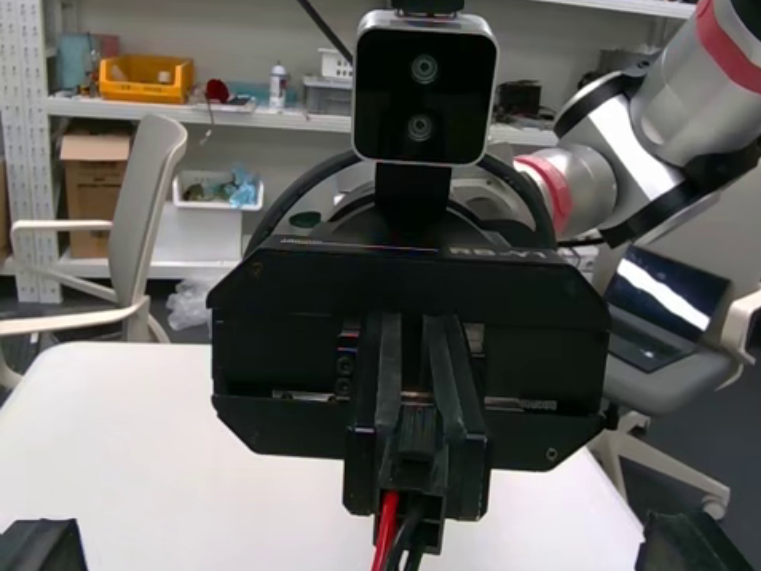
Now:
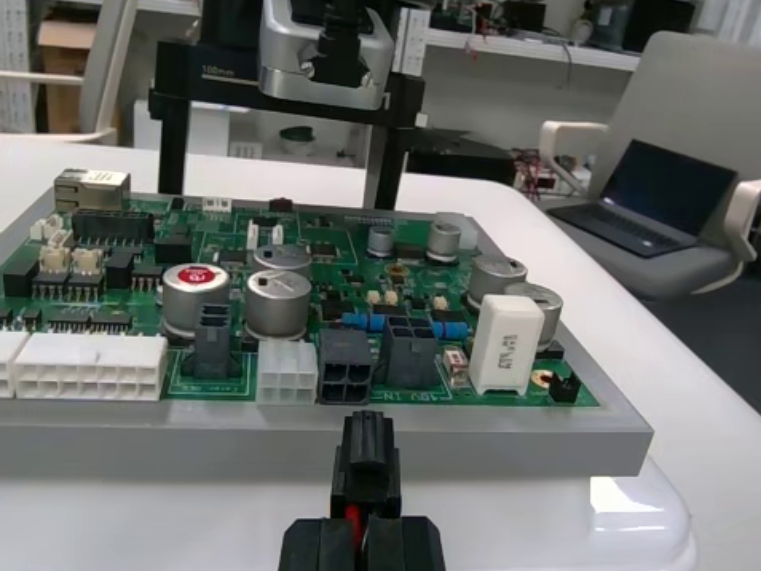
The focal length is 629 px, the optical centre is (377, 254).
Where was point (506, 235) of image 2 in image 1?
hidden
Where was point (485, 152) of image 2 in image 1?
hidden
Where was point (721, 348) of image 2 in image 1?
[729, 433]
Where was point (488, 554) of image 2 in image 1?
out of view
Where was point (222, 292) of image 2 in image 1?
out of view
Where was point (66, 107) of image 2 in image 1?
[86, 213]
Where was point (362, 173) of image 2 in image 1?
hidden
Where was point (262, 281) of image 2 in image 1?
out of view
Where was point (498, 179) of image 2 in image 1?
hidden
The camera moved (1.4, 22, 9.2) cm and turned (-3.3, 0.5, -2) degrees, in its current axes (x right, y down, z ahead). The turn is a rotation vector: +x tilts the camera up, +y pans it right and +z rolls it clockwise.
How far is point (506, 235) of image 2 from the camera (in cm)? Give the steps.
Same point in image 1: hidden, so can't triangulate
Estimated depth ≈ 74.0 cm
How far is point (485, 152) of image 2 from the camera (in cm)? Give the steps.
Same point in image 1: hidden, so can't triangulate
Estimated depth ≈ 282.0 cm
